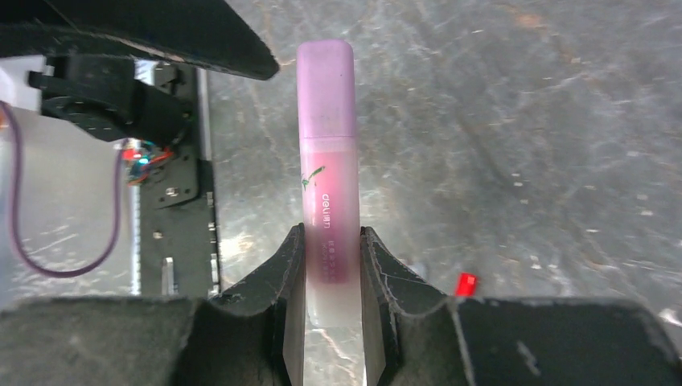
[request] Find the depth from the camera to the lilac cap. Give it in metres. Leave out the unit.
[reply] 0.136
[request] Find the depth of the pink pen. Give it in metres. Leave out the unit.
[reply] 0.137
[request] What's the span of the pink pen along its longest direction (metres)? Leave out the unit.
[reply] 0.114
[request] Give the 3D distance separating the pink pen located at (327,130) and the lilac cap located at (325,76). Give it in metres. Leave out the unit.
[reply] 0.021
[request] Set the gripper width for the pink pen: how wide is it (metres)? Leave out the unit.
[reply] 0.023
